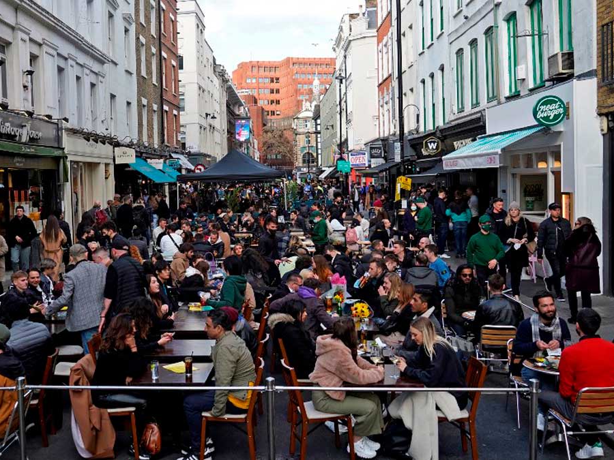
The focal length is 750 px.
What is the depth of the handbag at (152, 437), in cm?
721.9
